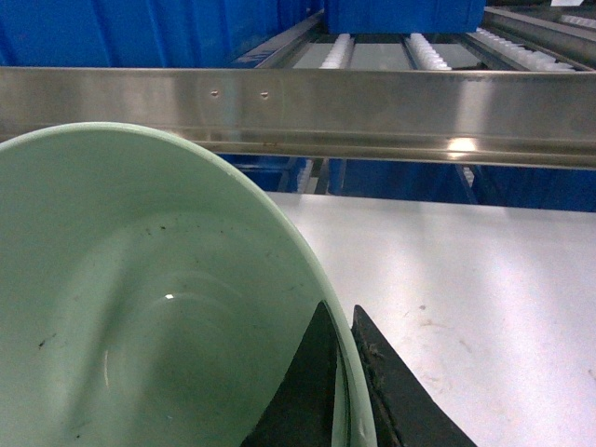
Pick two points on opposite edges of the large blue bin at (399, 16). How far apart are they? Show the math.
Real size ≈ 33.9 cm
Endpoints: (326, 16), (481, 16)
Apparent size = 481 − 326 = 155 px
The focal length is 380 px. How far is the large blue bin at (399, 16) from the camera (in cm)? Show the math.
Depth = focal length × real size ÷ apparent size = 380 × 33.9 ÷ 155 = 83.1 cm
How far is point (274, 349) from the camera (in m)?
0.11
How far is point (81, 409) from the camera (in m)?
0.12
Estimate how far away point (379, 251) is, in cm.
44.8
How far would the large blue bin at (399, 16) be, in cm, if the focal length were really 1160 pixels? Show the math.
Depth = focal length × real size ÷ apparent size = 1160 × 33.9 ÷ 155 = 253.7 cm
